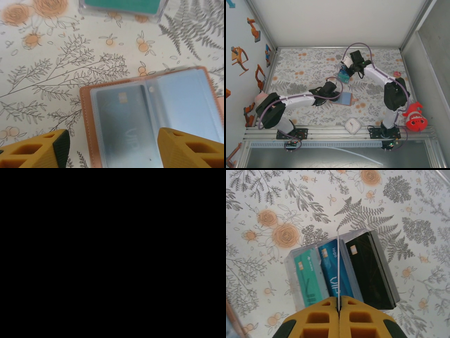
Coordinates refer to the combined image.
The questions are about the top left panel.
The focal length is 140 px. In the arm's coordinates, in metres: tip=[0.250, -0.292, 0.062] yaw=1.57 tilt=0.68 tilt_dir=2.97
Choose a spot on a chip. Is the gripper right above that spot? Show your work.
Chip: pixel (122, 97)
Where the gripper would land: (107, 129)
Offset right in the picture ≈ 0.017 m
Offset up in the picture ≈ 0.032 m
Picture right, in the arm's axes = (cos(yaw), sin(yaw)) = (cos(1.57), sin(1.57)) = (0.001, 1.000)
Picture up, in the arm's axes = (-sin(yaw), cos(yaw)) = (-1.000, 0.001)
Move = offset right × picture right + offset up × picture up = 0.017 × (0.001, 1.000) + 0.032 × (-1.000, 0.001) = (-0.032, 0.017) m
Goal = tip + move = (0.250, -0.292) + (-0.032, 0.017) = (0.218, -0.275) m
Length of the move = √((-0.032)² + 0.017²) = 0.036 m
Lined up (within 0.02 m)? 0.036 ≥ 0.02, so no
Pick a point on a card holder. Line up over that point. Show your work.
Card holder: pixel (150, 105)
Where the gripper would land: (107, 129)
Offset right in the picture ≈ 0.049 m
Offset up in the picture ≈ 0.024 m
Picture right, in the arm's axes = (cos(yaw), sin(yaw)) = (cos(1.57), sin(1.57)) = (0.001, 1.000)
Picture up, in the arm's axes = (-sin(yaw), cos(yaw)) = (-1.000, 0.001)
Move = offset right × picture right + offset up × picture up = 0.049 × (0.001, 1.000) + 0.024 × (-1.000, 0.001) = (-0.024, 0.049) m
Goal = tip + move = (0.250, -0.292) + (-0.024, 0.049) = (0.226, -0.243) m
Length of the move = √((-0.024)² + 0.049²) = 0.055 m
Lined up to begin with (within 0.02 m)? 0.055 ≥ 0.02, so no
